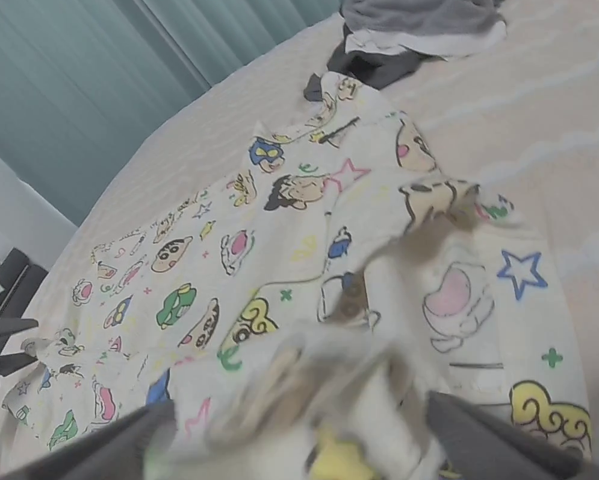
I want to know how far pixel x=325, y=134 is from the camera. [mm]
305 mm, roughly.

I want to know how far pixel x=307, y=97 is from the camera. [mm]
423 mm, roughly.

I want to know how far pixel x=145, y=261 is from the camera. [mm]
372 mm, roughly.

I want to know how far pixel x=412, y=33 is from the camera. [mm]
319 mm, roughly.

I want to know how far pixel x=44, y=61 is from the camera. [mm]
1284 mm, roughly.

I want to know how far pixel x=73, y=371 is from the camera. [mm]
237 mm, roughly.

